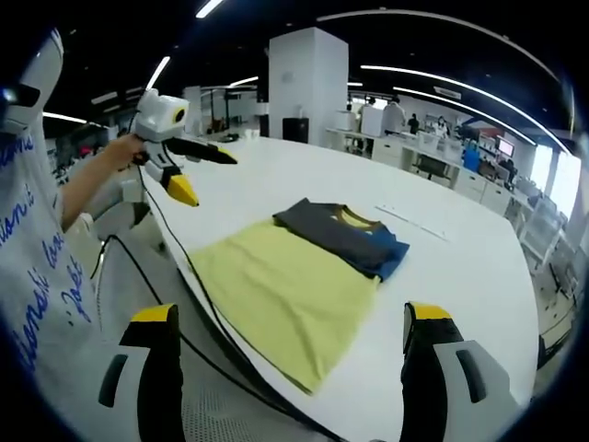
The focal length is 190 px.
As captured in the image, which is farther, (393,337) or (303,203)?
(303,203)

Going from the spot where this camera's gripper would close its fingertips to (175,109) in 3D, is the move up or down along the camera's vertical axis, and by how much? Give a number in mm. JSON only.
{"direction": "up", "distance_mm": 216}

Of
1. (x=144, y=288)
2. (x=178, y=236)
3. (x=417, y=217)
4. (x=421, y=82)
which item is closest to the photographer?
(x=144, y=288)

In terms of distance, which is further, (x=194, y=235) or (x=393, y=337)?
(x=194, y=235)

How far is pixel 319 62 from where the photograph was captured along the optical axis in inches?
87.14

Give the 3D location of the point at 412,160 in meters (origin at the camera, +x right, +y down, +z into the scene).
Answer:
(1.874, -0.934, 2.474)

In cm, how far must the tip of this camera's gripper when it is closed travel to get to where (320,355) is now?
16.8

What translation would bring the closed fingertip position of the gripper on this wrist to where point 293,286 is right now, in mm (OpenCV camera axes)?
(-8, 63, 210)

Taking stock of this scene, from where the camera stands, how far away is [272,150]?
123.4 cm

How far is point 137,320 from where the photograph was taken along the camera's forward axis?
0.216 feet

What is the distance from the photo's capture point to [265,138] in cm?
167.6

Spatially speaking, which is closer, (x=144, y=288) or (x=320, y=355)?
(x=320, y=355)

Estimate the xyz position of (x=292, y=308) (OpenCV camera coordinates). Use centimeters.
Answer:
(0.2, 14.2, 29.8)

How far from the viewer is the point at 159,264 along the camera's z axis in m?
0.391

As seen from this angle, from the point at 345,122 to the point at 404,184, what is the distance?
205.3 cm

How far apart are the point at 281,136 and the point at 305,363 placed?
3.383 meters

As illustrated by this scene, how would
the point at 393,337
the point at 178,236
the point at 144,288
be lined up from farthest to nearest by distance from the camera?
the point at 178,236, the point at 144,288, the point at 393,337

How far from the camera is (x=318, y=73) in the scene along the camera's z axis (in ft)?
7.589

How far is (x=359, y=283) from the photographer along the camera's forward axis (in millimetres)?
342

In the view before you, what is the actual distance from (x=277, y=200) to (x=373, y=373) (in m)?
0.544

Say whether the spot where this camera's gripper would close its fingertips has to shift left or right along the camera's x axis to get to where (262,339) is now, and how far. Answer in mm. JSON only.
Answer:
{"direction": "left", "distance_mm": 54}

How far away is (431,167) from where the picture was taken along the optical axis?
2473 millimetres

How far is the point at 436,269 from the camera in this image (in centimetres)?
35.9

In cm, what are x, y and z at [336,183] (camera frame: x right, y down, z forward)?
(18.2, -15.1, 76.0)

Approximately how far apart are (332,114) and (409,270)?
3.173m

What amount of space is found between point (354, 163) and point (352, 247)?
74.8cm

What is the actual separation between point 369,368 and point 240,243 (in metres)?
0.365
